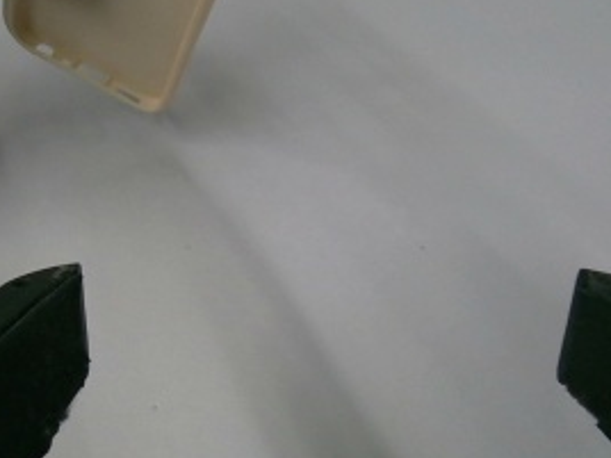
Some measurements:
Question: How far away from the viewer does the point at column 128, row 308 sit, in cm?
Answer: 21.4 centimeters

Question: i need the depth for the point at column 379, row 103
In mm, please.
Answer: 264 millimeters

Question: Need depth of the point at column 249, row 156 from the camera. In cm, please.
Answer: 25.7 centimeters

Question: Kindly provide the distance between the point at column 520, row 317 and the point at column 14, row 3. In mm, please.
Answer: 243 millimeters

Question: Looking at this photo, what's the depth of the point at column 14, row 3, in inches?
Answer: 8.1 inches

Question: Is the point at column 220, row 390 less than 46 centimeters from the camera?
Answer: Yes

